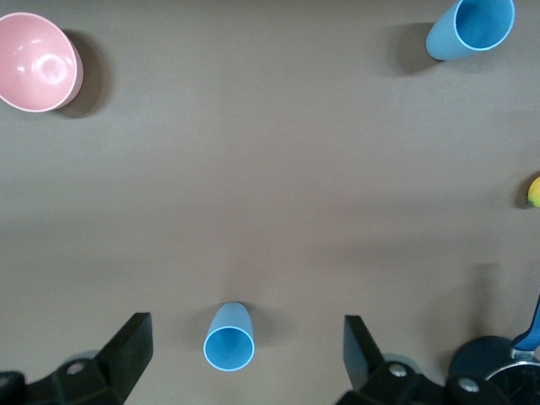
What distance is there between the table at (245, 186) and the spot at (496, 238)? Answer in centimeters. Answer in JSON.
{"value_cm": 46.3}

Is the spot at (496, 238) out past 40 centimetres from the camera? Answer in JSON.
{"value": true}

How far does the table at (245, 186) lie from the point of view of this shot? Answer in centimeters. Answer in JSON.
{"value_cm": 56.2}

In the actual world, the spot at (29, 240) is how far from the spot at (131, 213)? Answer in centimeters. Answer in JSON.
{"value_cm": 19.1}

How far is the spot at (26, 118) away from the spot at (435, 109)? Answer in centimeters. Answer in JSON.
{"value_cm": 68.1}

